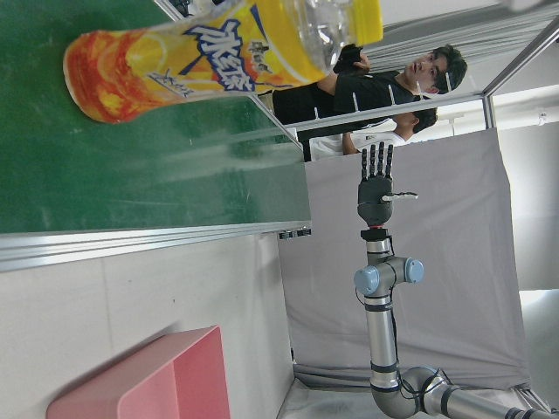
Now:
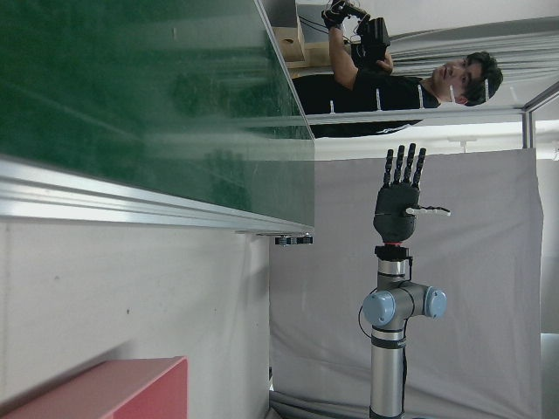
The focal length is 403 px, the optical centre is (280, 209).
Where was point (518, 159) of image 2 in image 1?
[482, 139]
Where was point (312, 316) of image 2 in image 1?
[320, 297]
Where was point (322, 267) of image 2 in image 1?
[324, 253]
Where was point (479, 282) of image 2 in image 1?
[461, 249]
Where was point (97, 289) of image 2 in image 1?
[154, 285]
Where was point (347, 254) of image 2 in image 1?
[344, 239]
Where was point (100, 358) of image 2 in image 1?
[162, 334]
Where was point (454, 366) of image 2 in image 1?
[447, 324]
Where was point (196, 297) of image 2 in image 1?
[220, 288]
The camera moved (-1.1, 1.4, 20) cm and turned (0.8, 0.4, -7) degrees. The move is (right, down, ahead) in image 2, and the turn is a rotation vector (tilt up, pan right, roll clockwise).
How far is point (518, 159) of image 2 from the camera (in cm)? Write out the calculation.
Same point in image 1: (482, 139)
Lens distortion: small
Corrected for the turn = (482, 139) rotated by (-0.8, -0.4, 7) degrees = (485, 170)
Shift in x = 485 - 518 = -33 px
Pixels from centre = 485 - 280 = 205 px
Depth = (focal length × move right - pixels from centre × move ahead) / shift = (403 × (-1.1) - 205 × 20) / (-33) = (-443.3 - 4100) / (-33) = -4543.3 / (-33) = 137.7 cm
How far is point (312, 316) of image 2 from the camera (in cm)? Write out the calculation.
Same point in image 1: (320, 297)
Lens distortion: small
Corrected for the turn = (320, 297) rotated by (-0.8, -0.4, 7) degrees = (306, 307)
Shift in y = 307 - 316 = -9 px, too small to triangulate
Depth by eye ≈ 147.7 cm
